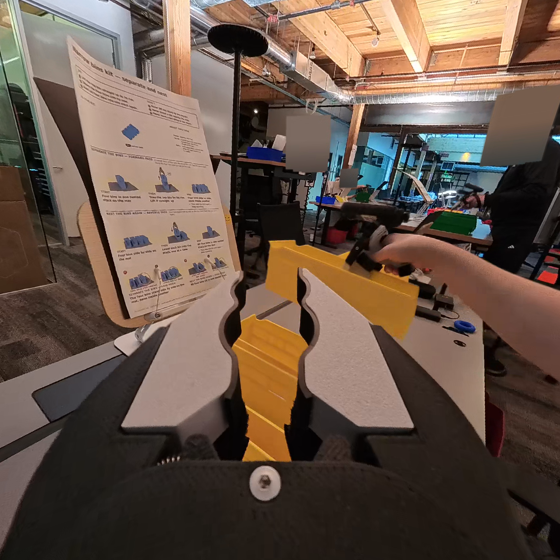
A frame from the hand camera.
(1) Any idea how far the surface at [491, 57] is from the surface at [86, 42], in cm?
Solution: approx. 613.7 centimeters
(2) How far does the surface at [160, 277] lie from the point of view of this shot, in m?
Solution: approx. 0.528 meters
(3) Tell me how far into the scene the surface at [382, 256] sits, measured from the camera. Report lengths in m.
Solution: approx. 0.512 meters
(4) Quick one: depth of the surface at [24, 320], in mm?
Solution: approx. 1824 millimeters
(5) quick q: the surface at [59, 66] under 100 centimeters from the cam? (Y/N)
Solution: N
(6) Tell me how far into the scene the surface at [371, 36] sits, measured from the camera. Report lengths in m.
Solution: approx. 5.006 meters
